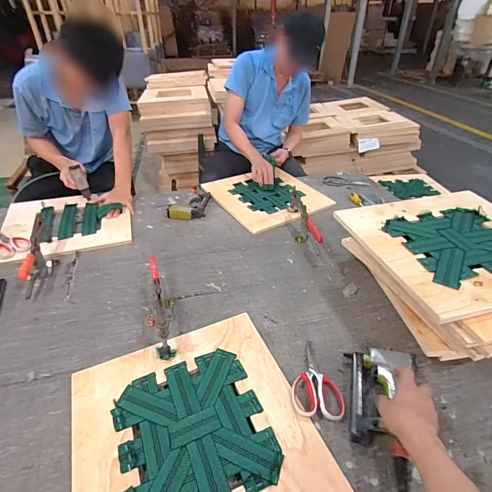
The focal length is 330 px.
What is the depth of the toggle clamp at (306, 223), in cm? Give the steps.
Edges: (290, 194), (320, 254)
True span across the view ≈ 23.5 cm
Span in the image = √((320 − 290)² + (254 − 194)²) = 67 px
Depth = focal length × true span / span in the image = 330 × 23.5 / 67 = 115.7 cm
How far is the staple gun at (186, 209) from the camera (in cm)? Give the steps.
Edges: (166, 214), (210, 197)
True span across the view ≈ 18.5 cm
Span in the image = √((210 − 166)² + (214 − 197)²) = 47 px
Depth = focal length × true span / span in the image = 330 × 18.5 / 47 = 129.9 cm
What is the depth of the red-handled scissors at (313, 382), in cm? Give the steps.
Edges: (305, 347), (343, 415)
True span across the view ≈ 16.5 cm
Span in the image = √((343 − 305)² + (415 − 347)²) = 78 px
Depth = focal length × true span / span in the image = 330 × 16.5 / 78 = 69.8 cm
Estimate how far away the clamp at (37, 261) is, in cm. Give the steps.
Edges: (40, 213), (27, 299)
True span across the view ≈ 25.6 cm
Span in the image = √((40 − 27)² + (299 − 213)²) = 87 px
Depth = focal length × true span / span in the image = 330 × 25.6 / 87 = 97.1 cm
